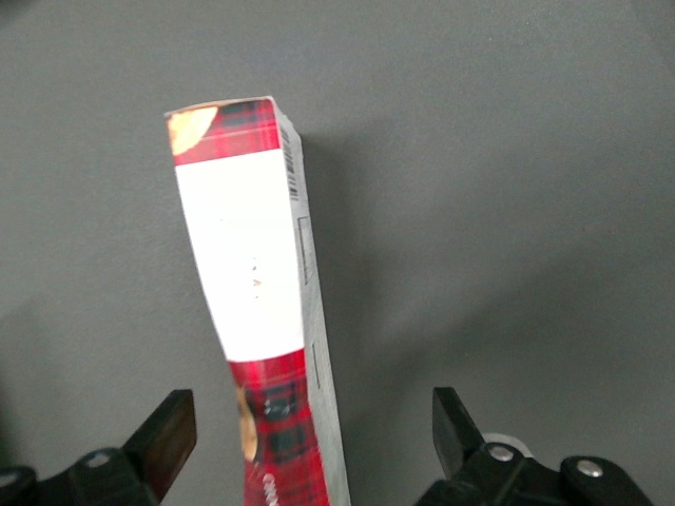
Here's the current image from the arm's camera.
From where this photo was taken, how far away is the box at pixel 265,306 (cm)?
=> Depth: 14.5 cm.
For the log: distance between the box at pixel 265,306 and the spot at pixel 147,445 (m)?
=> Around 0.055 m.
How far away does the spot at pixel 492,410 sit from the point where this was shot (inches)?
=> The depth is 9.3 in.
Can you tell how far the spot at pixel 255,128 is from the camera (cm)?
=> 14.2 cm.
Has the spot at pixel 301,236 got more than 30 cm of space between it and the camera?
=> no
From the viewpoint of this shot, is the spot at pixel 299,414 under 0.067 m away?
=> no
